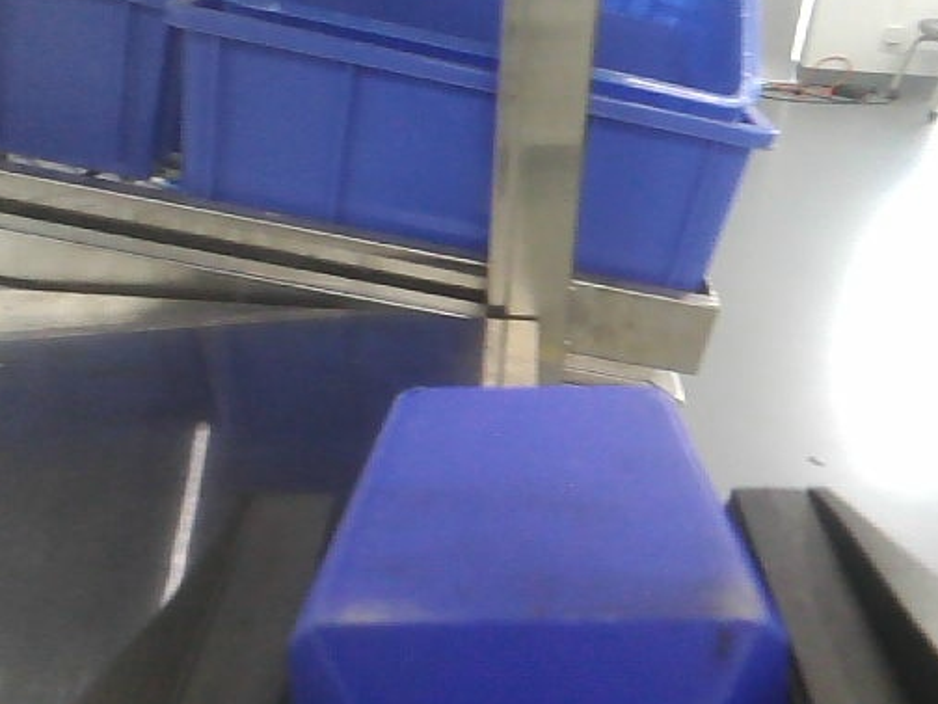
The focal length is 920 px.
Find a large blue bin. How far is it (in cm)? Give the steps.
Position in the image: (540, 602)
Opposite edges: (315, 583), (762, 583)
Span in pixels = 762 − 315 = 447 px
Actual span ≈ 4.0 cm
Depth = focal length × actual span / span in pixels = 920 × 4.0 / 447 = 8.2 cm
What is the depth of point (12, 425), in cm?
54.7
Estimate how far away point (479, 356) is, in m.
0.673
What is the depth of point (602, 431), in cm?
11.1
